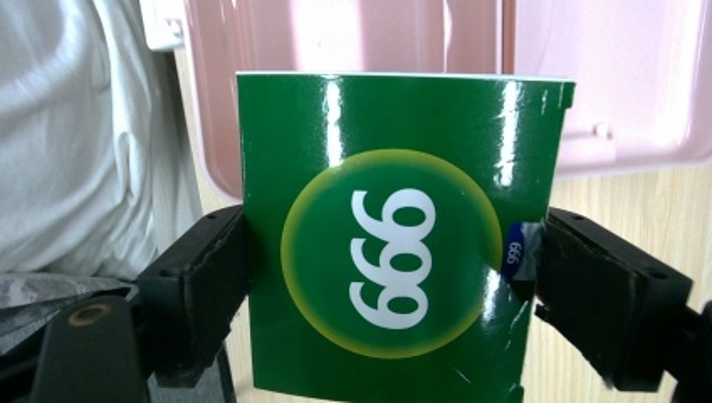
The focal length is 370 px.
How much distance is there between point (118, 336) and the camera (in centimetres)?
5.5

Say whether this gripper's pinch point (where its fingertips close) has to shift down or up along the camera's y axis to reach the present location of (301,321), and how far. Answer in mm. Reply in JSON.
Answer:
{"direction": "down", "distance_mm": 24}

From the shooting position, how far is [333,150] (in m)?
0.08

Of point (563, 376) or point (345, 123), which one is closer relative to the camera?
point (345, 123)

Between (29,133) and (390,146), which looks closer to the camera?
(390,146)

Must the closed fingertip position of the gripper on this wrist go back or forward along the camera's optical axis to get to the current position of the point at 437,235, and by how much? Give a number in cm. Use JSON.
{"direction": "back", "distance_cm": 2.9}

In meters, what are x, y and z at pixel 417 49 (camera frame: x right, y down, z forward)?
(0.052, -0.127, 0.304)

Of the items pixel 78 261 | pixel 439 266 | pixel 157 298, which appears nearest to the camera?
pixel 157 298

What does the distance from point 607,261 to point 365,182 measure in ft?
0.16

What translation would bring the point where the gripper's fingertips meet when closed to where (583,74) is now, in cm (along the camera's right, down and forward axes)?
(13.4, -8.6, 11.4)

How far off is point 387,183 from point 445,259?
0.02 metres

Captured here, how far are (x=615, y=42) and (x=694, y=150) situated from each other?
89mm

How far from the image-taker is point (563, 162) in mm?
217

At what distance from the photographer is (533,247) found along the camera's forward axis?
8.3 cm

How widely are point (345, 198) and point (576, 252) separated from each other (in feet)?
0.16

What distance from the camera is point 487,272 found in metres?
0.09

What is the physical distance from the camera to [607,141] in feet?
0.76

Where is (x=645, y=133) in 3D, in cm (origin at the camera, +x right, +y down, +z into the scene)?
(19.2, -4.5, 24.0)

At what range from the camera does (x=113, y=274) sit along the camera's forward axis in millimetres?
394

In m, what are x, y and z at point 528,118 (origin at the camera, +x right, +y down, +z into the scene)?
(0.036, -0.017, 0.076)

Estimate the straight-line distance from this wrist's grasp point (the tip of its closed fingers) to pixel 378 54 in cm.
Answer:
23.0

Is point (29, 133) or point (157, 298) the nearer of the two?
point (157, 298)

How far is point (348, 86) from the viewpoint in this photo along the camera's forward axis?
0.08m

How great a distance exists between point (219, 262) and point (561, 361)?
413 mm

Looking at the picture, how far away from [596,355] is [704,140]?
0.834ft

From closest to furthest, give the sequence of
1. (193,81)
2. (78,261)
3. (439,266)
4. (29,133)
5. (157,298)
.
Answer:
1. (157,298)
2. (439,266)
3. (193,81)
4. (29,133)
5. (78,261)

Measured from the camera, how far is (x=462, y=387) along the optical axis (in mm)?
92
